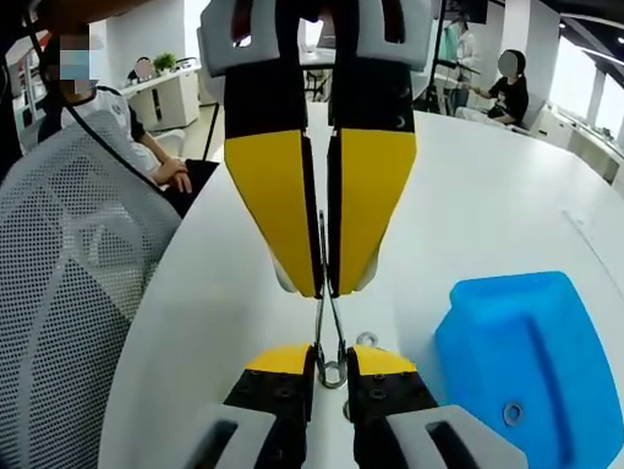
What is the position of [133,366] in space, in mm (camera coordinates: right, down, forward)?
(-134, 97, 139)

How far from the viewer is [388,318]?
0.581 feet

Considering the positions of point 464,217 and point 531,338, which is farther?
point 464,217

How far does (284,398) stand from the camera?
6.7 cm

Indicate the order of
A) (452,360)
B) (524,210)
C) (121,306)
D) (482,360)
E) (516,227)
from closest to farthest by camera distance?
(482,360)
(452,360)
(121,306)
(516,227)
(524,210)

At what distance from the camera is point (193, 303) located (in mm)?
186

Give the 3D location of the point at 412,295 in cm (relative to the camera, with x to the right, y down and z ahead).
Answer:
(8.0, 4.9, 19.2)

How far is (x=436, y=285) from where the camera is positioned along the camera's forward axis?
19.7 cm

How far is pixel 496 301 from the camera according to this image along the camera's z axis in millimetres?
145

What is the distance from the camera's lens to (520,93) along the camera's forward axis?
4.199 ft

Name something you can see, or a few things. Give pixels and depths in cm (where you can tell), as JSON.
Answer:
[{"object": "blue container", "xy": [552, 348]}, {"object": "table", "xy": [479, 212], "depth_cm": 27.4}, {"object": "tweezers", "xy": [329, 311]}]

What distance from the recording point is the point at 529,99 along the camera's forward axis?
4.343 ft

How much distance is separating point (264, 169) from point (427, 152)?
418 mm

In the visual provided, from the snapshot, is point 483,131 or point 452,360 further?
point 483,131

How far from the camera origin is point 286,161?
6.2 cm

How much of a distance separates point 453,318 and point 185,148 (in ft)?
8.871

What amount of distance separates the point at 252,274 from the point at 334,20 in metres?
0.188

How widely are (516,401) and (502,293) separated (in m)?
0.084
